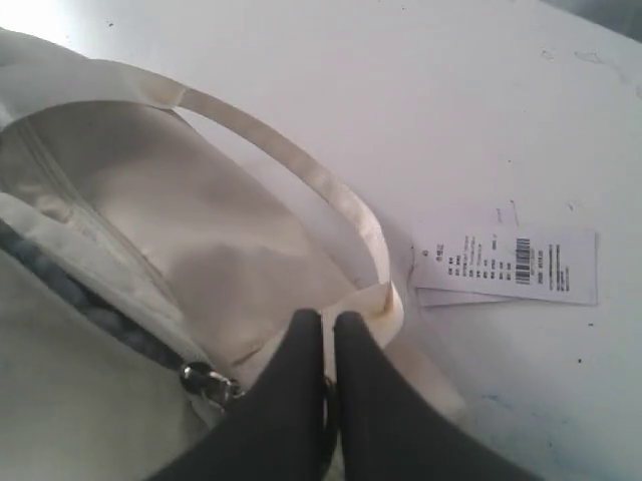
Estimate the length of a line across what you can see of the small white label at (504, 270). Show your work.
True size ≈ 4.4 cm
Endpoints: (504, 295), (506, 228)
Size in pixels = √((506 − 504)² + (295 − 228)²) = 67 px
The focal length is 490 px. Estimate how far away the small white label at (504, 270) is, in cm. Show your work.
Depth = focal length × true size / size in pixels = 490 × 4.4 / 67 = 32.2 cm
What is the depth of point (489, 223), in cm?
32.7
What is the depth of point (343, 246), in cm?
34.5
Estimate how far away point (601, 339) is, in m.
0.286
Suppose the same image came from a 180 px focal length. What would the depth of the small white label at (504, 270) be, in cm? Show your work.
Depth = focal length × true size / size in pixels = 180 × 4.4 / 67 = 11.8 cm
